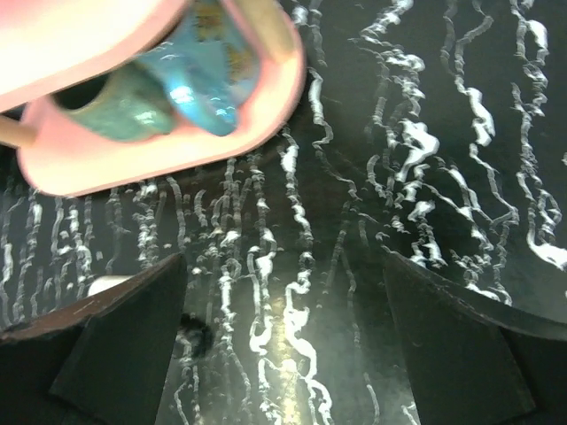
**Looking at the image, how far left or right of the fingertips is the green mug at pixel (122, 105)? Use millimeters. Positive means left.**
+146

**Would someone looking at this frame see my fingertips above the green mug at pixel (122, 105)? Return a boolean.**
False

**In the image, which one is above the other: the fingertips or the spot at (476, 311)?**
The fingertips

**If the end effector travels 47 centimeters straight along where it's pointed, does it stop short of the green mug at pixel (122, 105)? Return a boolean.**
False

